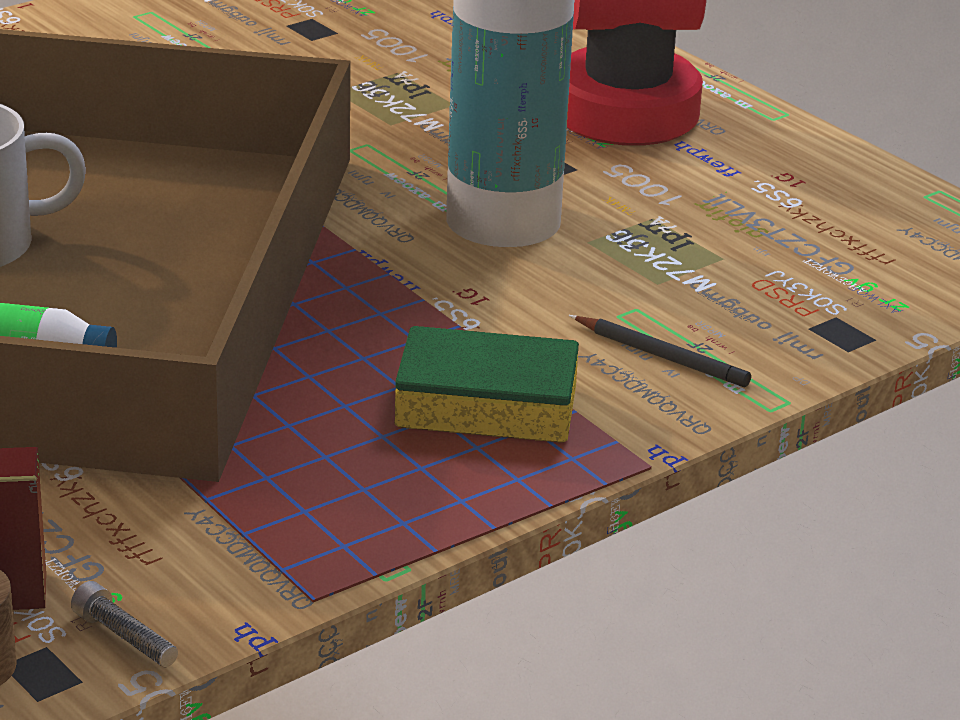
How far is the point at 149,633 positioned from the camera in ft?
3.904

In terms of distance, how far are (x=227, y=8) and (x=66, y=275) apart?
17.42 inches

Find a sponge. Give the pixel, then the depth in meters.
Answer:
(486, 384), 1.364 meters

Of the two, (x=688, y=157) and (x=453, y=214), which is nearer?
(x=453, y=214)

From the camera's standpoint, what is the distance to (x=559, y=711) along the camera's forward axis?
7.925ft

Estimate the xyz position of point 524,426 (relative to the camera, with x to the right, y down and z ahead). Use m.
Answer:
(0.025, 0.038, 1.368)

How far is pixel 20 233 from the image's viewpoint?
1.522m

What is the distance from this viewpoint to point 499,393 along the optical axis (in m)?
1.359

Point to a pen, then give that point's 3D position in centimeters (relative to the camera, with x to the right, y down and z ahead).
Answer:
(666, 350), at (11.2, -0.6, 145.3)

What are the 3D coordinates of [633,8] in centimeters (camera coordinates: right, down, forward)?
(10.5, -24.2, 166.5)

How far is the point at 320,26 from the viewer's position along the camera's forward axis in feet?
6.120

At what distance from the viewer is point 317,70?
1627 mm

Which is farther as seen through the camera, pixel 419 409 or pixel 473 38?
pixel 473 38

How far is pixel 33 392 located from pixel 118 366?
0.053 metres

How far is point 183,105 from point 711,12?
2398 millimetres

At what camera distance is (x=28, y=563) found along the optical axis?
121.1cm

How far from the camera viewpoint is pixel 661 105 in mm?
1692

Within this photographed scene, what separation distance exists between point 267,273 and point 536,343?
0.161 m
